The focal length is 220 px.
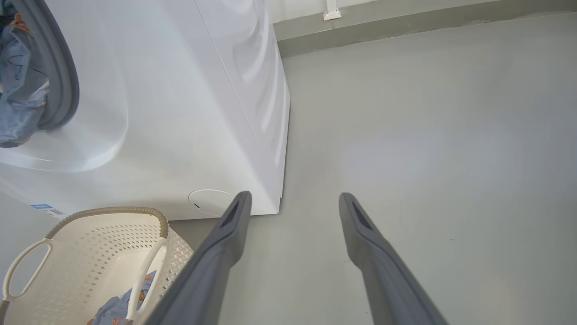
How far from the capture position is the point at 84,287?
423 mm

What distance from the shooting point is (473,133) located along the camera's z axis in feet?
1.54

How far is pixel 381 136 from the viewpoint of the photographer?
0.53 metres

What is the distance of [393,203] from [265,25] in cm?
45.3

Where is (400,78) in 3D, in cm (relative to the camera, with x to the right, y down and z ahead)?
(34.1, -25.0, 66.0)

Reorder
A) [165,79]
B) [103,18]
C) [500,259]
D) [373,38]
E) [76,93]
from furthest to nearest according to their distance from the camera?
[373,38] → [500,259] → [76,93] → [165,79] → [103,18]

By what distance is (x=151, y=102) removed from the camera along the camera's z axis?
23.9cm

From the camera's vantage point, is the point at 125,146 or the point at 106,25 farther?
the point at 125,146

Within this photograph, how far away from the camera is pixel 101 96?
259 mm

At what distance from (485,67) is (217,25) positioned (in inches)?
29.23

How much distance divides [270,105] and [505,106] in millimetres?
546

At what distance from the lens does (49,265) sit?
38.1 centimetres

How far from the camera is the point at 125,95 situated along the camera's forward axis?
0.23 meters

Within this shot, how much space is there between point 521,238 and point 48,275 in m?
0.80

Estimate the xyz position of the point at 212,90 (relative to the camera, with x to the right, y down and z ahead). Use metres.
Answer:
(-0.077, -0.074, 0.230)

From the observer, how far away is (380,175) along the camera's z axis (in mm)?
460

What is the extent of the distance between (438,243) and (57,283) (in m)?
0.68

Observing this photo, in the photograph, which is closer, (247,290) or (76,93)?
(76,93)

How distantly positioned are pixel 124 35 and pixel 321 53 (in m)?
0.81

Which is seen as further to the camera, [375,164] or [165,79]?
[375,164]

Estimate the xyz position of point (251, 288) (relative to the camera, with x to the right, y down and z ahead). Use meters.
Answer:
(-0.060, 0.216, 0.376)

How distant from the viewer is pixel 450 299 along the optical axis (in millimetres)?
302

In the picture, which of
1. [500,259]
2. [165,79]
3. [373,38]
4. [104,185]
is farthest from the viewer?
[373,38]
